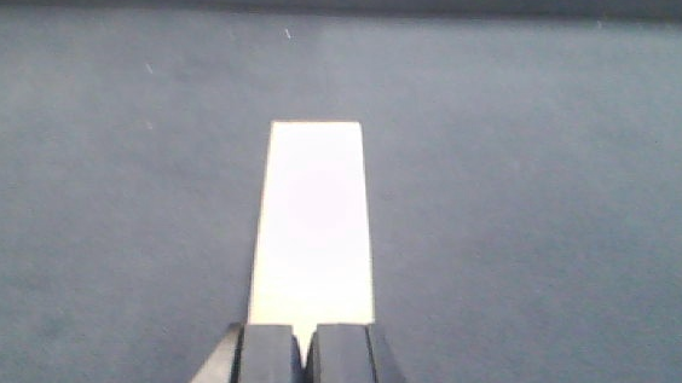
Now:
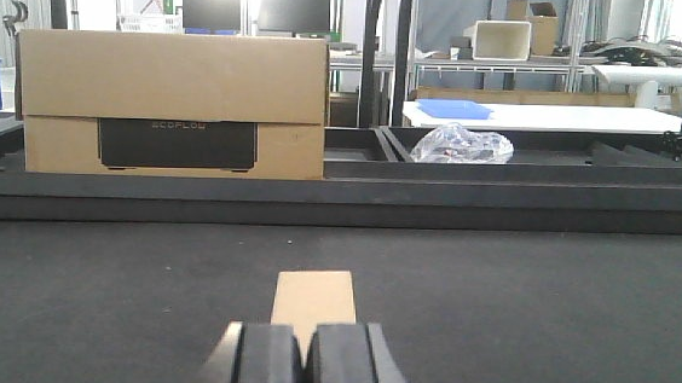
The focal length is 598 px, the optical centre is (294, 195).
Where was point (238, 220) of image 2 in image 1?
[229, 5]
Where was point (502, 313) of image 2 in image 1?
[523, 129]
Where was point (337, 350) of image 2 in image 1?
on the gripper
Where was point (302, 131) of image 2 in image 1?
out of view
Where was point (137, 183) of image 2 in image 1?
out of view
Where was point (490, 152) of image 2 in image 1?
out of view
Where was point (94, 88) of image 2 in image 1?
out of view
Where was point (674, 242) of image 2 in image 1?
out of view
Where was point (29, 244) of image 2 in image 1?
out of view
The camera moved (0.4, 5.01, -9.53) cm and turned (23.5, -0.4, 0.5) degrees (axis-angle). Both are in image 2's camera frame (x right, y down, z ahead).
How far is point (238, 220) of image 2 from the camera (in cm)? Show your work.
Match in image 1: (229, 5)
Lens distortion: small
With the camera's turn undone = (229, 5) rotated by (-23.5, 0.4, -0.5) degrees = (235, 257)
Shift in y = 257 - 220 = 37 px
Pixels from centre = 257 - 195 = 62 px
Depth = (focal length * move down - pixels from centre * move ahead) / shift = (598 * 5.01 - 62 * (-9.53)) / 37 = (2995.98 - (-590.86)) / 37 = 3586.84 / 37 = 96.9 cm
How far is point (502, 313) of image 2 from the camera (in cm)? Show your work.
Match in image 1: (523, 129)
Lens distortion: small
With the camera's turn undone = (523, 129) rotated by (-23.5, 0.4, -0.5) degrees = (538, 378)
Shift in y = 378 - 313 = 65 px
Pixels from centre = 378 - 195 = 183 px
Depth = (focal length * move down - pixels from centre * move ahead) / shift = (598 * 5.01 - 183 * (-9.53)) / 65 = (2995.98 - (-1743.99)) / 65 = 4739.97 / 65 = 72.9 cm
